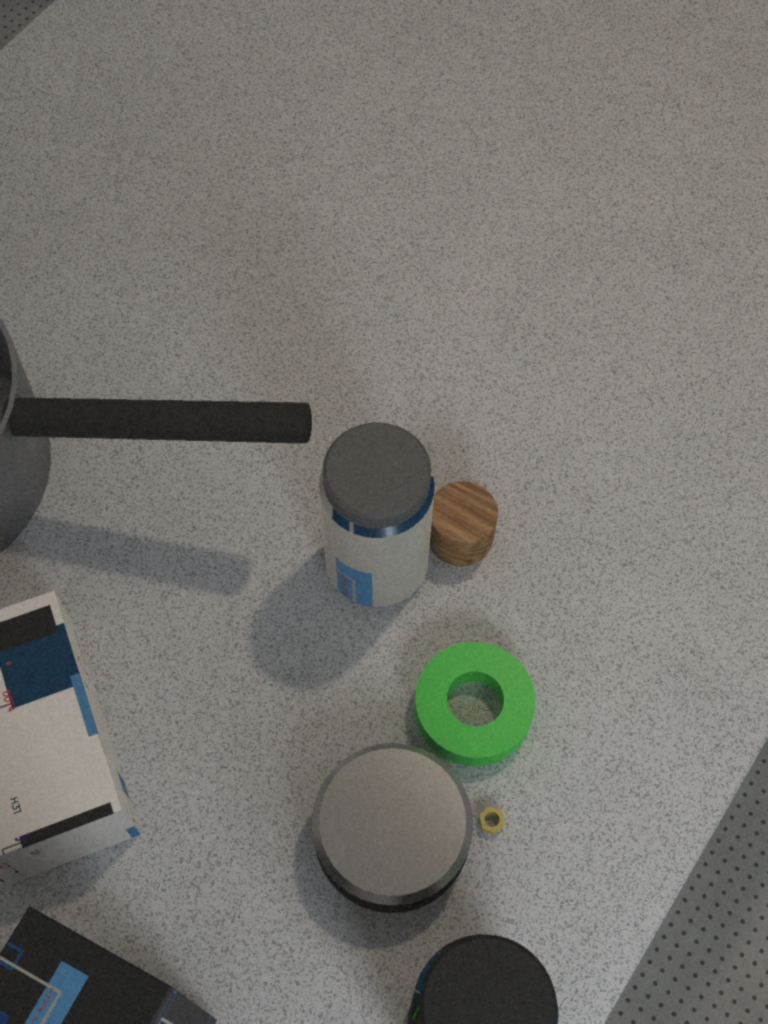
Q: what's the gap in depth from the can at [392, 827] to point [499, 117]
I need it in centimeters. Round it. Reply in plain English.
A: The additional distance from the camera to point [499, 117], beyond the can at [392, 827], is 25 cm.
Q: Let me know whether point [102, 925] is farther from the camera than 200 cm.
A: nope
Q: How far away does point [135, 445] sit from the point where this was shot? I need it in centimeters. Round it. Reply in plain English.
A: From the viewpoint of this photo, point [135, 445] is 82 cm away.
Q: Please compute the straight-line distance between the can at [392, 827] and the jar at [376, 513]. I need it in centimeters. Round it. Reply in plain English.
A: distance from the can at [392, 827] to the jar at [376, 513] is roughly 17 cm
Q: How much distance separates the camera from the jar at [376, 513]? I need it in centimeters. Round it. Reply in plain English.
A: The image puts the jar at [376, 513] at a depth of 67 cm.
